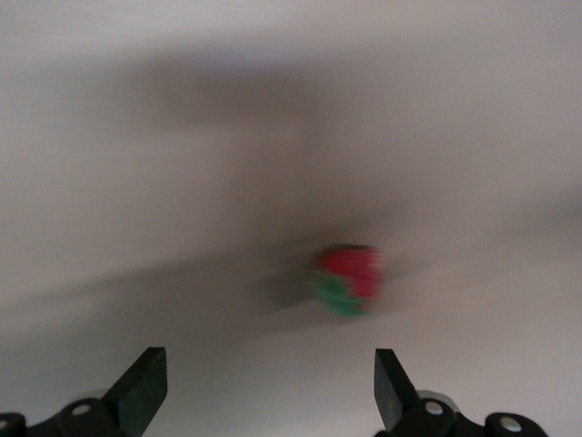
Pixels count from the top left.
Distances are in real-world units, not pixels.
(1) How far is point 290,419 to point 122,60?
Solution: About 21.6 centimetres apart.
(2) Locate the stray strawberry and estimate the distance from the camera (centimetres).
Solution: 349,279, 17.4 centimetres
(3) Tell me the distance from the viewpoint to point 220,247.
Solution: 16.3 centimetres, roughly.
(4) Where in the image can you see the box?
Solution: The camera can't see the box from here.
